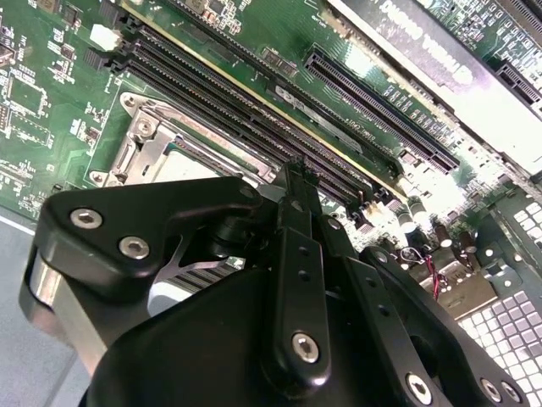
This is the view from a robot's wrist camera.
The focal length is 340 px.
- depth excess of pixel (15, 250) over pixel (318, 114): 2.2 inches
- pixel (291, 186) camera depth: 5.4 inches
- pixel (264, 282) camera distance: 3.3 inches
